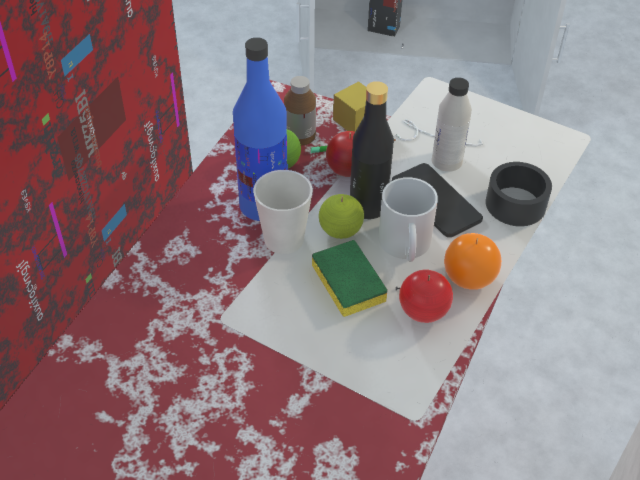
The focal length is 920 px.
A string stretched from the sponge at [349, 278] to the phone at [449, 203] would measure 0.23 m.
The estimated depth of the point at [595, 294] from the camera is 2.42 m.
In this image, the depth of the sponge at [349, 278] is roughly 1.30 m.
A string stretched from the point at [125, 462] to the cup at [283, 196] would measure 0.45 m.
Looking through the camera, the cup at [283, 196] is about 1.36 m away.
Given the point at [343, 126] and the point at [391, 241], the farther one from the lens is the point at [343, 126].
